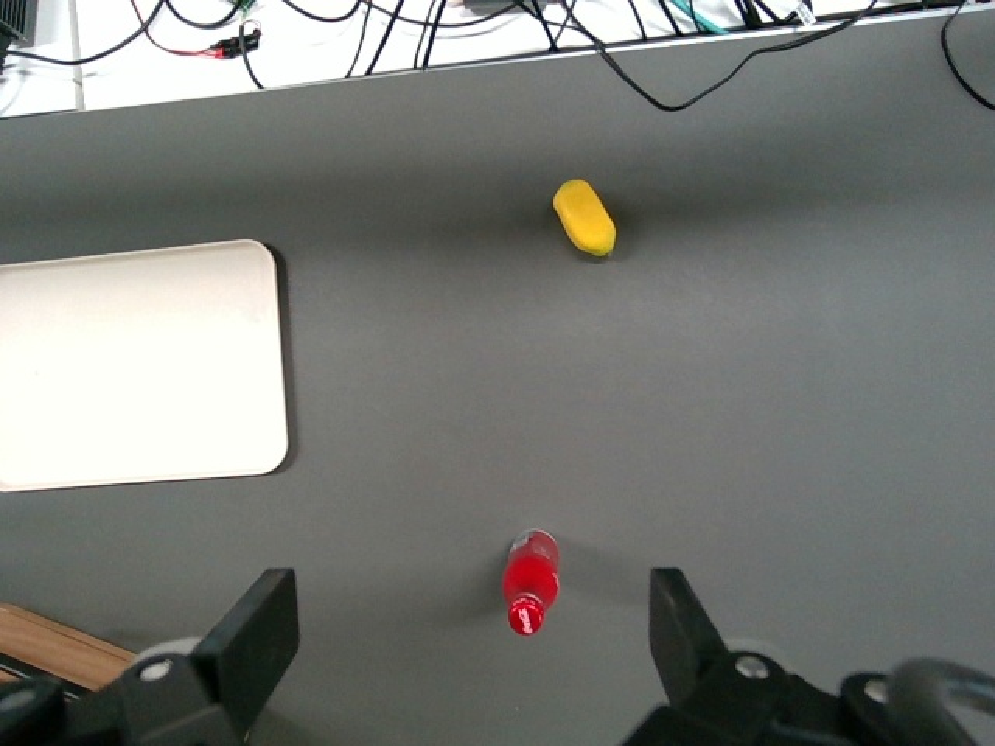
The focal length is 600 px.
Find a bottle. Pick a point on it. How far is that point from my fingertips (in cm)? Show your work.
Where the fingertips would meet: pixel (467, 579), depth ≈ 15.5 cm
Bottle: pixel (530, 583), depth ≈ 52.3 cm
Forward = object depth - fingertip depth = 52.3 - 15.5 = 36.8 cm
Right of the fingertips ≈ 3.3 cm
Down from the fingertips ≈ 13.0 cm
Straight-line distance = √(forward² + right² + down²) = √(36.8² + 3.3² + 13.0²) = 39.2 cm
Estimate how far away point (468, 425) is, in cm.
66.1
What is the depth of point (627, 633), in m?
0.64
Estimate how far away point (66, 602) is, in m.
0.69
